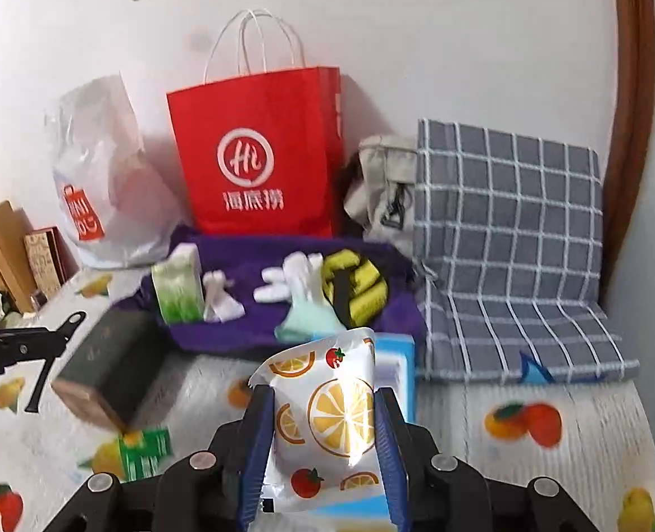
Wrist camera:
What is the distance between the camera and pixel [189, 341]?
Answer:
Its depth is about 34 centimetres.
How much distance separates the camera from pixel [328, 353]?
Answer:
Somewhere near 13 centimetres.
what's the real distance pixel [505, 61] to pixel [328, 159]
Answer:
They're about 33 centimetres apart.
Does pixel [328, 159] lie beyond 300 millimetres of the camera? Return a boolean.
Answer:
true
